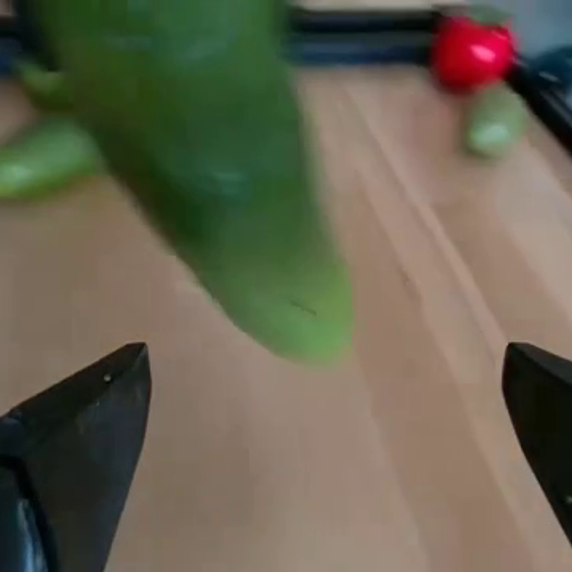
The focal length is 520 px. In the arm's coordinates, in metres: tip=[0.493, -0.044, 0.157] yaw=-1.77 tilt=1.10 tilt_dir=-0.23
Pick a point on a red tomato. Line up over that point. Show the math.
Red tomato: at (475, 47)
Where the gripper would land: (273, 570)
Error right in the picture ≈ 0.164 m
Error up in the picture ≈ 0.390 m
Picture right, in the arm's axes = (cos(yaw), sin(yaw)) = (cos(-1.77), sin(-1.77)) = (-0.198, -0.980)
Picture up, in the arm's axes = (-sin(yaw), cos(yaw)) = (0.980, -0.198)
Move = error right × picture right + error up × picture up = 0.164 × (-0.198, -0.980) + 0.390 × (0.980, -0.198) = (0.350, -0.238) m
Target = tip + move = (0.493, -0.044) + (0.350, -0.238) = (0.843, -0.282) m
Length of the move = √(0.350² + (-0.238)²) = 0.423 m
Lined up before moving (within 0.02 m)? 0.423 ≥ 0.02, so no
